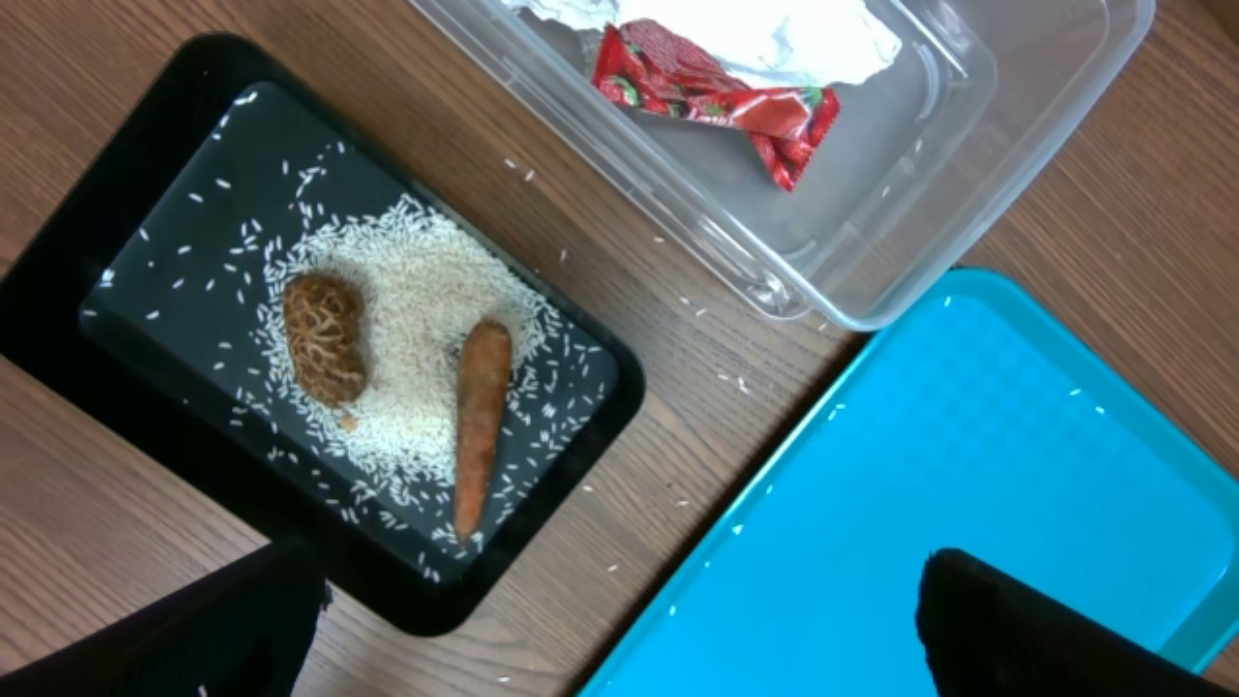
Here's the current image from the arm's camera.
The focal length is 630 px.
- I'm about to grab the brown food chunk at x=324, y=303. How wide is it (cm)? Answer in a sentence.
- It's about 3.3 centimetres across.
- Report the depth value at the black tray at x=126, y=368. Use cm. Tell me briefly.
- About 32.8 centimetres.
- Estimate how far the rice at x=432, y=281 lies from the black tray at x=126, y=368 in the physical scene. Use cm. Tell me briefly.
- Best guess: 16.7 centimetres.
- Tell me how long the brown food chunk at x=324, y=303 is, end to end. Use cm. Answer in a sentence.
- It's about 6.7 centimetres long.
